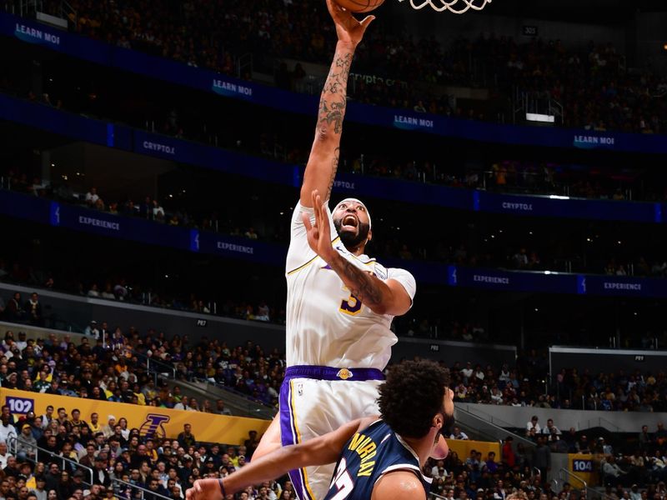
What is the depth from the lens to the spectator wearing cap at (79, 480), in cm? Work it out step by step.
Opposite edges: (78, 469), (82, 490)
Actual size parallel to the image plane ≈ 32.9 cm
Size in pixels = √((82 − 78)² + (490 − 469)²) = 21 px
Focal length ≈ 1040 px
Distance from the camera = focal length × actual size ÷ size in pixels = 1040 × 32.9 ÷ 21 = 1629.3 cm
